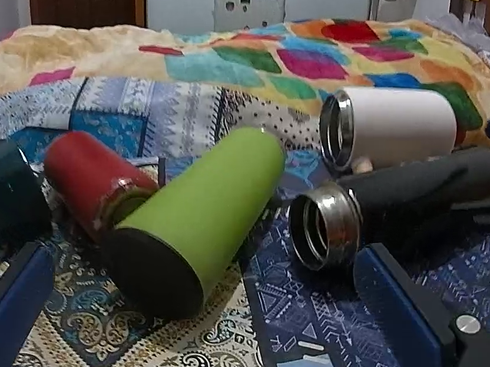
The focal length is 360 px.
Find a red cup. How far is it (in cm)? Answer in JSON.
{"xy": [99, 185], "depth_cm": 22.9}
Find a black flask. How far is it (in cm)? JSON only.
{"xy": [399, 206], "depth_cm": 19.9}
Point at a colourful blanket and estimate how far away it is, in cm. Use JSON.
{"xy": [323, 59], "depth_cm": 82.9}
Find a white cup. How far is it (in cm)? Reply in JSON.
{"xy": [390, 126], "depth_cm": 30.2}
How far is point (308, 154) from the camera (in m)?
0.379
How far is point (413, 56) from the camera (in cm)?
86.3
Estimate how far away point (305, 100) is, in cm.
64.2
